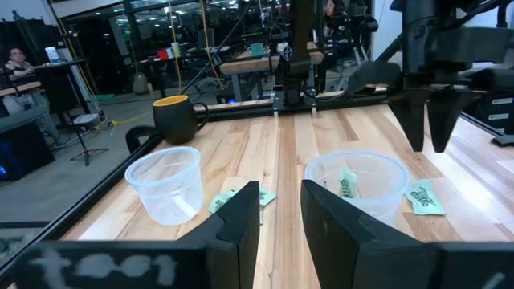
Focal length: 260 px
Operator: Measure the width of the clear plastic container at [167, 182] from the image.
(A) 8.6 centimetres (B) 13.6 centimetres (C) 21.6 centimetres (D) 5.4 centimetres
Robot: A
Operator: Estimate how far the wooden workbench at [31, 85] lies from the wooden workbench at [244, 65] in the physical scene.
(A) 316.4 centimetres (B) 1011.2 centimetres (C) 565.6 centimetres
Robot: A
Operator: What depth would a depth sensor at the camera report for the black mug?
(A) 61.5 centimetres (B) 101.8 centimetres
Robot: A
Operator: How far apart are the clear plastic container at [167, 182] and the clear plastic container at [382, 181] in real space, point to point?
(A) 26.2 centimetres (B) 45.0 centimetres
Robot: A
